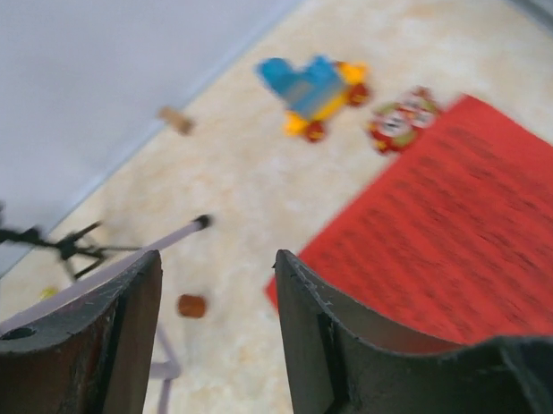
**To pass between the red page @ x=463, y=248 and the small brown cylinder @ x=192, y=302 without going around either, which side of the red page @ x=463, y=248 should the fingers skim past, left or right?**
left

**Stretching a string straight from the camera to each, which of the small brown cylinder @ x=192, y=302 or the red page @ x=463, y=248 needs less string?**
the red page

**Would pushing the small brown cylinder @ x=192, y=302 to the right, as seen from the camera, move it toward the red page @ x=463, y=248?**
yes

**If the camera's view of one object were obstructed by the other after lining them up, which would be doing the obstructing, the small brown cylinder @ x=192, y=302 or the red page @ x=463, y=248?**
the red page

